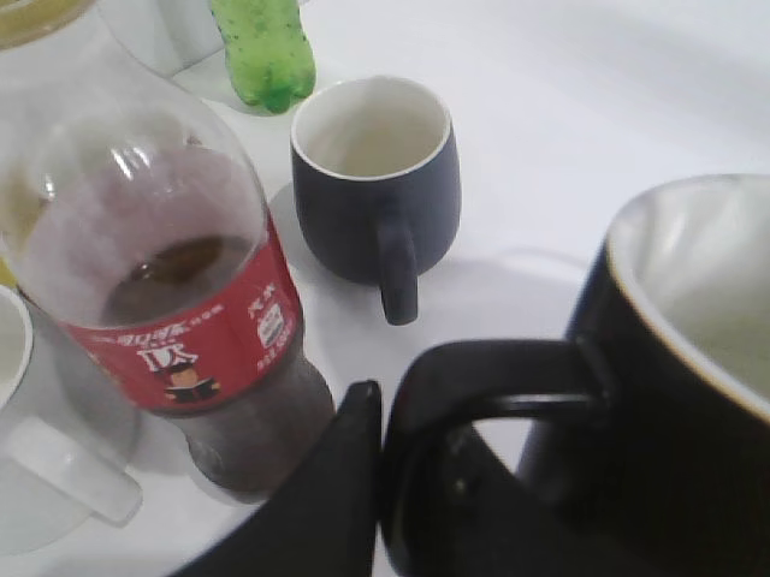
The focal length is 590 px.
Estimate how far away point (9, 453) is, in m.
0.205
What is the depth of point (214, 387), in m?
0.165
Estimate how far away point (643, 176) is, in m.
0.366
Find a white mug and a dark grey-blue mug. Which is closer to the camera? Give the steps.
White mug: pixel (48, 457), depth ≈ 20.8 cm
Dark grey-blue mug: pixel (379, 180), depth ≈ 25.7 cm
Depths: 20.8 < 25.7
Closer to the camera: white mug
